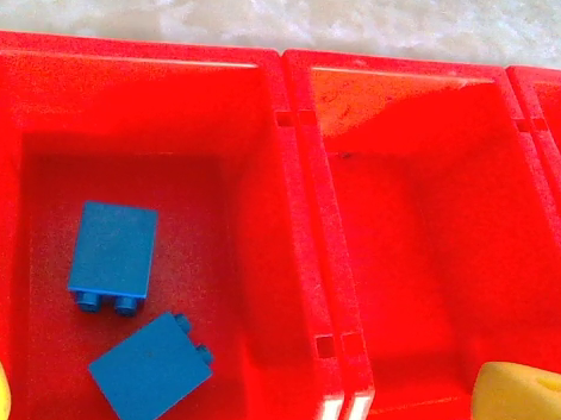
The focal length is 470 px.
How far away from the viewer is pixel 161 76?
0.621 feet

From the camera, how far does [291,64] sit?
0.654ft

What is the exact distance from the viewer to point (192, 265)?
232mm

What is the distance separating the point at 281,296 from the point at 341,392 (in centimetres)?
4.2

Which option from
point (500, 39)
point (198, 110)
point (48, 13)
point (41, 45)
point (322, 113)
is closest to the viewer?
point (41, 45)

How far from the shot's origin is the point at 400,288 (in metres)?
0.27

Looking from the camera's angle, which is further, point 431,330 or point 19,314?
point 431,330

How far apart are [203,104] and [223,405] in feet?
0.45

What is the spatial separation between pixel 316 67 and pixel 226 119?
49 millimetres

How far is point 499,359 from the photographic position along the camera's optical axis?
0.23 meters

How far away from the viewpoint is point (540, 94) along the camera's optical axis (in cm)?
25.3

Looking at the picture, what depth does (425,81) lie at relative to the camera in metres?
0.23

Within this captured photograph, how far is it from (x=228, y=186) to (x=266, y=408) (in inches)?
4.37

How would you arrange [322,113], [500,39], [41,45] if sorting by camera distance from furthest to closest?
[500,39], [322,113], [41,45]

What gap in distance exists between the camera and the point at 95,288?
18.3 centimetres

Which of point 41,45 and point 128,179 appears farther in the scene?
point 128,179

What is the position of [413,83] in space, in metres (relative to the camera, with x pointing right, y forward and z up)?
(0.063, 0.230, 0.060)

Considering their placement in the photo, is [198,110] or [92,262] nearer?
[92,262]

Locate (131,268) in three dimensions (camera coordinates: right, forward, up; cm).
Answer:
(-6.2, 19.0, -2.4)

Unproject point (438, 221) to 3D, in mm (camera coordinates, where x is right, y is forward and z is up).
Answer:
(86, 265, -7)

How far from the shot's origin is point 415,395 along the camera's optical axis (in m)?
0.25

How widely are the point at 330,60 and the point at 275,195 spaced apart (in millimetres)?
69
